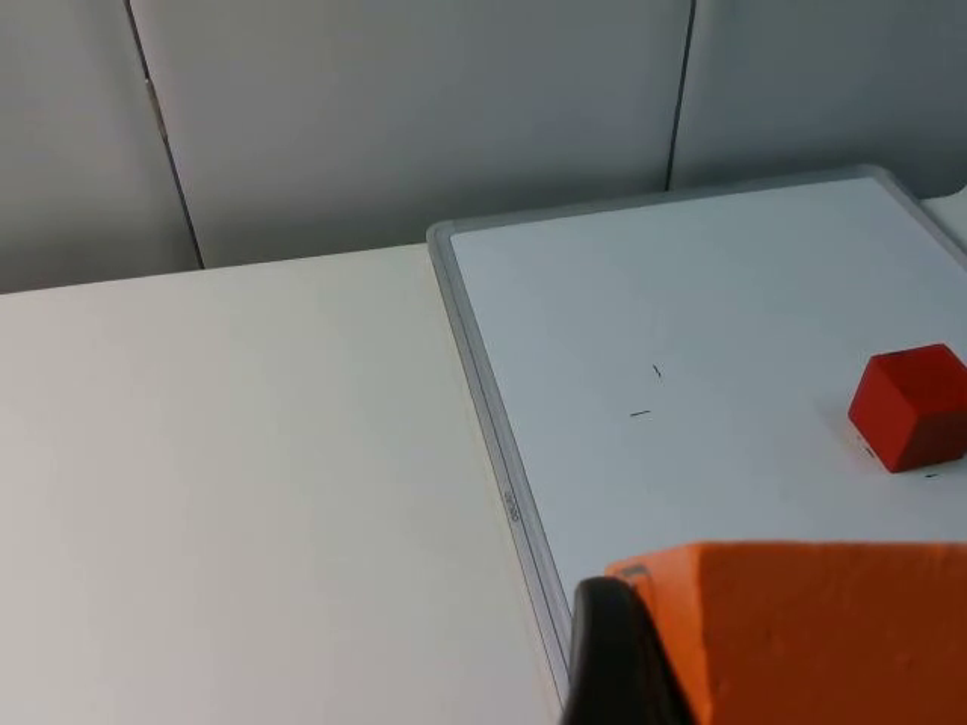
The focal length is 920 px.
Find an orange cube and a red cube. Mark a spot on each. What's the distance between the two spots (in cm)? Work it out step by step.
Orange cube: pixel (824, 620), depth ≈ 9.8 cm
Red cube: pixel (910, 410), depth ≈ 51.4 cm
Offset in the image plane ≈ 19.7 cm
Depth offset = 51.4 - 9.8 = 41.6 cm
Total distance = √(offset in the image plane² + depth offset²) = √(19.7² + 41.6²) = 46.0 cm
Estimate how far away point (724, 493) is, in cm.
53.8
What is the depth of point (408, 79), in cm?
69.3
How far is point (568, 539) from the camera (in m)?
0.52
